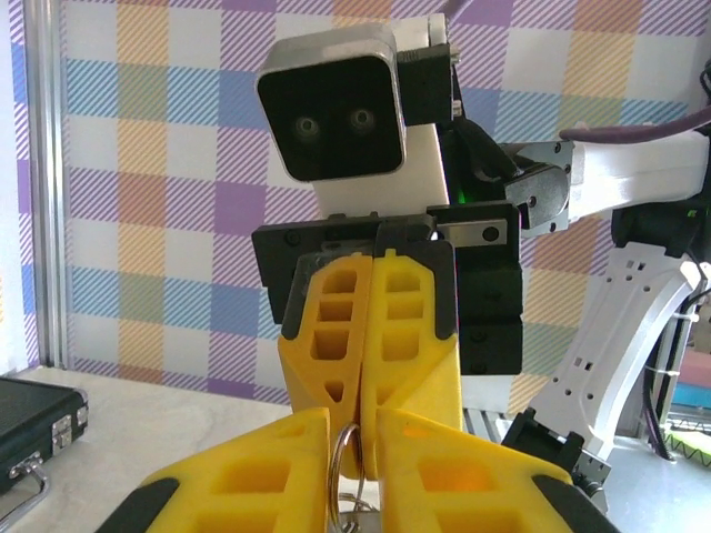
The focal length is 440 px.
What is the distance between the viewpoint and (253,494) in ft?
0.200

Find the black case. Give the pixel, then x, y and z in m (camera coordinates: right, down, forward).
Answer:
[34,426], at (-0.342, 0.173, 0.470)

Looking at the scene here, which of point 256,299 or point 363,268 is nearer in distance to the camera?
point 363,268

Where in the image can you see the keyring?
(338,468)

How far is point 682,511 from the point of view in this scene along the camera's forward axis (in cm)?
52.5

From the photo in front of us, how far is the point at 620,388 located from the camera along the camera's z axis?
387 mm

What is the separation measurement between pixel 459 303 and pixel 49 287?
0.826m

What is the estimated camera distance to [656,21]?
0.607 m

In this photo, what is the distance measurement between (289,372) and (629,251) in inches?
15.80

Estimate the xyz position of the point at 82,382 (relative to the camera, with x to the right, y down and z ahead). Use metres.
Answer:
(-0.429, 0.185, 0.696)

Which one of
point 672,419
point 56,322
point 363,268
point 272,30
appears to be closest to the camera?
point 363,268

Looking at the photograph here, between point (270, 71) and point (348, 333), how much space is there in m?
0.079

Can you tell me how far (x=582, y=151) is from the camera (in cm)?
29.1

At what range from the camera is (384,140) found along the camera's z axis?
0.141 meters

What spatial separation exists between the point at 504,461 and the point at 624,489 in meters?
0.639

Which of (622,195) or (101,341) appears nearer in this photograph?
(622,195)

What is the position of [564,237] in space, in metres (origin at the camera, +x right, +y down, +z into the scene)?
(0.335, -0.048, 0.674)

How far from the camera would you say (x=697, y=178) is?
352 mm

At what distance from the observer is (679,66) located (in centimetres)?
61.5
